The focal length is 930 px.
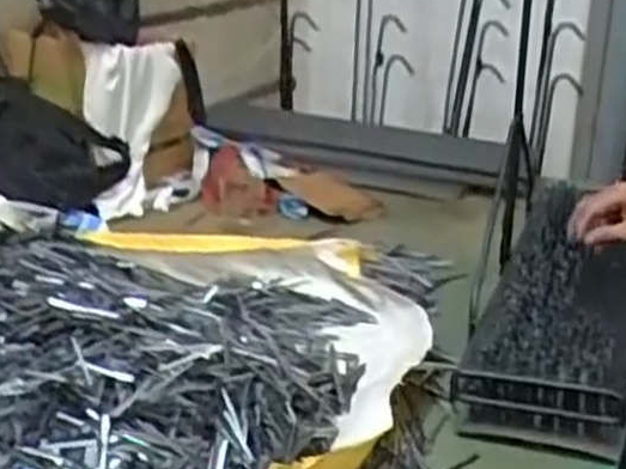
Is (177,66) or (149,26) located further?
(149,26)

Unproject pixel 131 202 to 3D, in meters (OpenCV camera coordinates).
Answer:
(-0.291, -0.051, 1.482)

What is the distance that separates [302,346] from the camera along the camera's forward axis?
100.7 cm

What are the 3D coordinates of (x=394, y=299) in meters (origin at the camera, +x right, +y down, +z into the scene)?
(0.096, 0.077, 1.091)

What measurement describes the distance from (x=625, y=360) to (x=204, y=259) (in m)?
0.517

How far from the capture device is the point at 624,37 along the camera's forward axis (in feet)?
8.820

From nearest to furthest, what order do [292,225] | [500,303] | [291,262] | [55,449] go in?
[55,449], [500,303], [291,262], [292,225]

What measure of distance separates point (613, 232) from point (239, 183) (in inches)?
26.91

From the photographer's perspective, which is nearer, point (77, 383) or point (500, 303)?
point (77, 383)

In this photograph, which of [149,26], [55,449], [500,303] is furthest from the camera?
[149,26]

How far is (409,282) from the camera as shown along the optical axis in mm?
1197

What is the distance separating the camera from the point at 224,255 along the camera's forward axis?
1.133 meters

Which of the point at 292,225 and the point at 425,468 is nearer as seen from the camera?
the point at 425,468

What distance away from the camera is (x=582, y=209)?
1.118 metres

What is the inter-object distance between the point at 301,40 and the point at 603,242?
1599 mm

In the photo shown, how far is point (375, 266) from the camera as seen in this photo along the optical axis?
1.187m

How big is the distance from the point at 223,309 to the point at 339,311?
5.96 inches

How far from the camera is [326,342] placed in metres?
1.039

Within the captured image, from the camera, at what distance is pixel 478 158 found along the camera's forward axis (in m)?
1.680

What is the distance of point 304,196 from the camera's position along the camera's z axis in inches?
59.55

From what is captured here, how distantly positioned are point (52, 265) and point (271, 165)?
0.638 metres

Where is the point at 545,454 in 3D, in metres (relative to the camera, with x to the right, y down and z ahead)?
(0.207, 0.196, 0.826)

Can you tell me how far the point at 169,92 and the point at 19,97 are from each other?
24.2 cm
